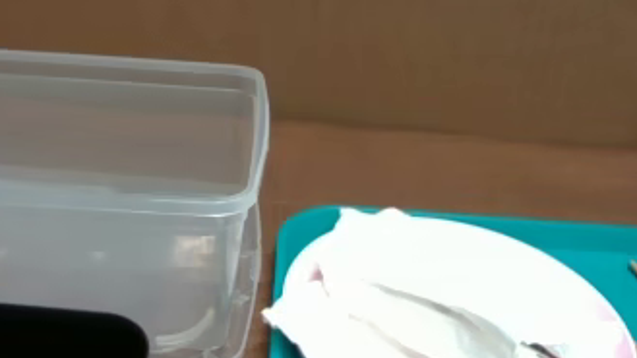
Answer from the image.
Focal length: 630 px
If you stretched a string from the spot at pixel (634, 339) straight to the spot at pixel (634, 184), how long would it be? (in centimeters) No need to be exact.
23 cm

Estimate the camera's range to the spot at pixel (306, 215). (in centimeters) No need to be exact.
44 cm

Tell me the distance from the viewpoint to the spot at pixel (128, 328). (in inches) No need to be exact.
11 in

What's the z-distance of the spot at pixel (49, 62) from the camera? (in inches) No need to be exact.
16 in

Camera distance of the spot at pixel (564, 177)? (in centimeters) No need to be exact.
58 cm

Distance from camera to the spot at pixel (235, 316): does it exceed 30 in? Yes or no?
no

